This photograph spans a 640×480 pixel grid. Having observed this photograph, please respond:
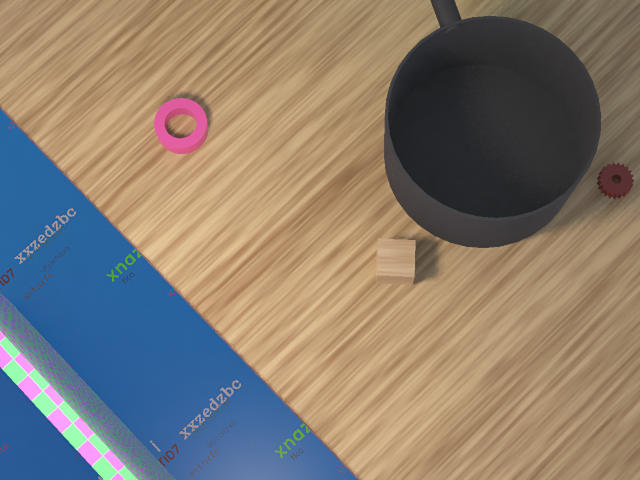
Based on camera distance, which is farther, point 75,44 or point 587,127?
point 75,44

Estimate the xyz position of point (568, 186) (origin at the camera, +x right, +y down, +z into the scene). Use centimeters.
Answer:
(24.7, -5.3, 141.7)

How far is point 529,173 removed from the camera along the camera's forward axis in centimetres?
142.1

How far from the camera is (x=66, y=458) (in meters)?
2.230

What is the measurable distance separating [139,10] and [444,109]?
0.331 meters

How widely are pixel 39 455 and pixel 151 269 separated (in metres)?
0.341

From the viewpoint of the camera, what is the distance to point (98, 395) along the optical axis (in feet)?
7.394

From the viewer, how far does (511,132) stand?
4.696 ft

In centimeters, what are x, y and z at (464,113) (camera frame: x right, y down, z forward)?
(14.5, -12.7, 143.7)

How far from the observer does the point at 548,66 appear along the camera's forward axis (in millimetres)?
1393

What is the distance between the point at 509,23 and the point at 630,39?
17.7 centimetres

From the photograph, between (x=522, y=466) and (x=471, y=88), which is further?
(x=471, y=88)

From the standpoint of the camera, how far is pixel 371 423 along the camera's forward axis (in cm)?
136.6

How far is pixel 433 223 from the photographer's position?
4.490 ft

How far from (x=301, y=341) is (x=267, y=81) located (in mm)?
270

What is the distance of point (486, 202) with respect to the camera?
1414 millimetres

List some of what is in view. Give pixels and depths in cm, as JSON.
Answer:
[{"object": "pot", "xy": [488, 128], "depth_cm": 143.3}]
